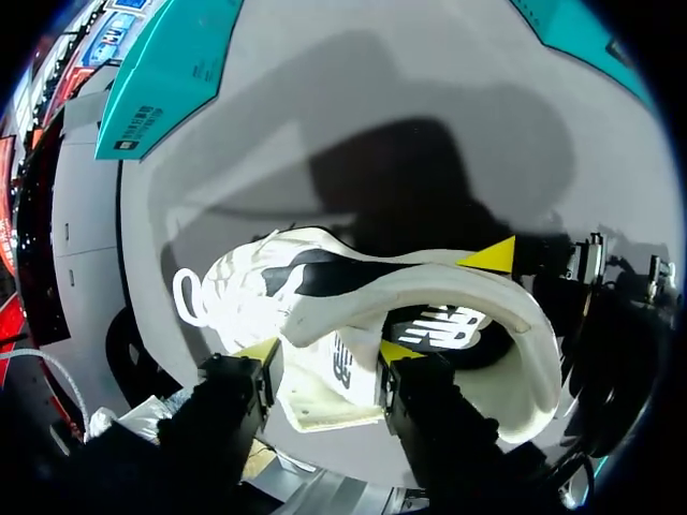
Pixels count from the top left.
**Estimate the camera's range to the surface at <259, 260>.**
~16.7 cm.

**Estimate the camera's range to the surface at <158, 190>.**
~32.8 cm.

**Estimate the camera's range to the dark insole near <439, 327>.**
~12.9 cm.

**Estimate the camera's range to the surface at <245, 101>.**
~21.1 cm.

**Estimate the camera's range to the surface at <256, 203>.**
~22.3 cm.

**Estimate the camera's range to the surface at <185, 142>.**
~27.2 cm.

